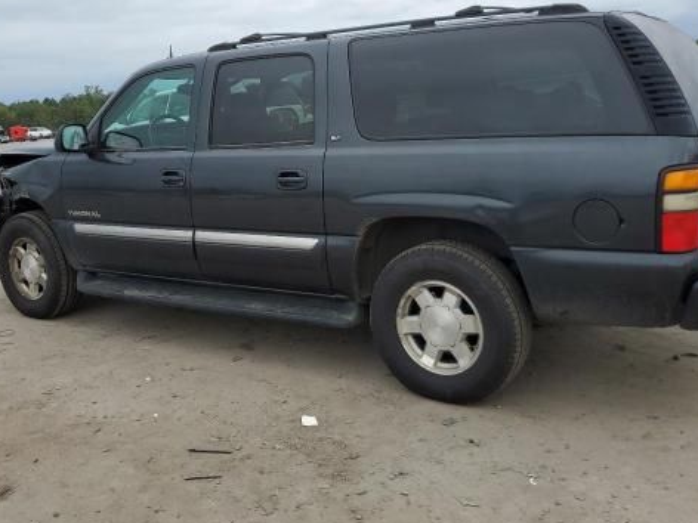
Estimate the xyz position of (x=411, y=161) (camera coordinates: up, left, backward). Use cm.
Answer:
(49, -31, -368)

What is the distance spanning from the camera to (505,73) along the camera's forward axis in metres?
3.50

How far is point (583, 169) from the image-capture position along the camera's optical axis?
3.23m

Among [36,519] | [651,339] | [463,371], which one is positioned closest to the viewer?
[36,519]

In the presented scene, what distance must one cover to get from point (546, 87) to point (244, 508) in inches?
88.0

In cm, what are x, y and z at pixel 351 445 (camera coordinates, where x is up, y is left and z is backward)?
(-84, -1, -348)

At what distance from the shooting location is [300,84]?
13.6 ft

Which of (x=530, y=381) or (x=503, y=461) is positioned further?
(x=530, y=381)

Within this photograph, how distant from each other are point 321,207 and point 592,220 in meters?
1.42

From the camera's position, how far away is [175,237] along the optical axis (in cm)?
464

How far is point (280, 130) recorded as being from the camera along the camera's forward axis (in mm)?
4213

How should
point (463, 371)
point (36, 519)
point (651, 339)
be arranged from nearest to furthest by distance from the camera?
point (36, 519) < point (463, 371) < point (651, 339)

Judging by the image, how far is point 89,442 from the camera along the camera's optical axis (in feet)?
11.8

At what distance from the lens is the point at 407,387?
3.95 metres

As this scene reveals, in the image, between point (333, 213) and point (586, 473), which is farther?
point (333, 213)

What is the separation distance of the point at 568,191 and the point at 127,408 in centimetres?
249

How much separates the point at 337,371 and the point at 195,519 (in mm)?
1573

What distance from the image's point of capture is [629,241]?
3198mm

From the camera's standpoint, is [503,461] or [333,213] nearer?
[503,461]

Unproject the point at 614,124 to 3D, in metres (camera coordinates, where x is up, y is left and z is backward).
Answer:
(0.59, -1.15, -3.20)

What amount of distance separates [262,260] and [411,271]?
0.99 meters

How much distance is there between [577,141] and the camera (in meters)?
3.27

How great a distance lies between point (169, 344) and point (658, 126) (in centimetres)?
330
